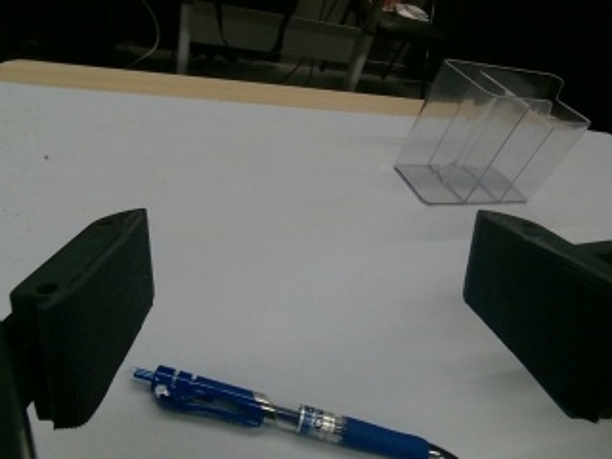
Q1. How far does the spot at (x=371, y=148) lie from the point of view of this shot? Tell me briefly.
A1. I'd say 40.9 centimeters.

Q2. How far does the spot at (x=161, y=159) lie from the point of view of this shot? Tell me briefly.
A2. I'd say 30.8 centimeters.

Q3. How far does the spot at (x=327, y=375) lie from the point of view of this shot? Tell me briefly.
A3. I'd say 21.1 centimeters.

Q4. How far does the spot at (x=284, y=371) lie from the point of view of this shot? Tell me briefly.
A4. I'd say 20.6 centimeters.

